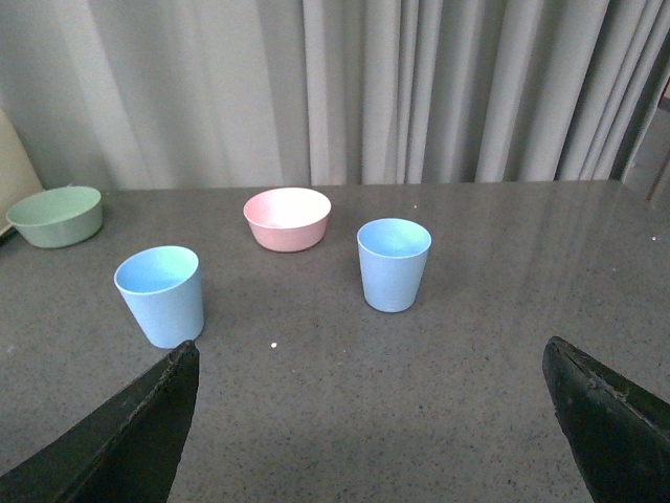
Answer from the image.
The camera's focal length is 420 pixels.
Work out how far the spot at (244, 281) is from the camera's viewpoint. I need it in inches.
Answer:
20.1
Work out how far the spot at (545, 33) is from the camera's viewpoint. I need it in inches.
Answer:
24.2
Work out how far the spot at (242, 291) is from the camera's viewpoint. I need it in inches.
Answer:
19.4
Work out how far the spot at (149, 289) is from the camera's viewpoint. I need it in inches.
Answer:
16.4
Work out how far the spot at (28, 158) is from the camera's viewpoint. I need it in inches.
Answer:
25.8
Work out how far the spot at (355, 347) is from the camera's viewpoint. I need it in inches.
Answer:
16.4
